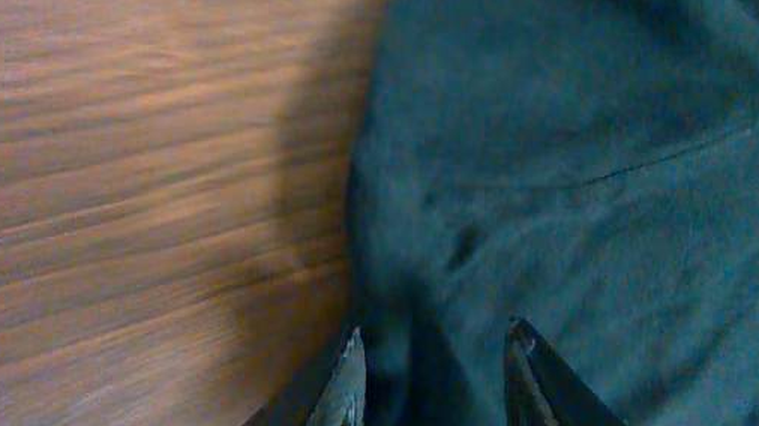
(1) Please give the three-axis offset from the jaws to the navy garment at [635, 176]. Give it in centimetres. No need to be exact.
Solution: 5 cm right / 1 cm up / 5 cm forward
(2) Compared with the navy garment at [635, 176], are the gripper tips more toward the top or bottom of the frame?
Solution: bottom
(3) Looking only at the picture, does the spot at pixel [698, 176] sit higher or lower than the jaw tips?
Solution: higher
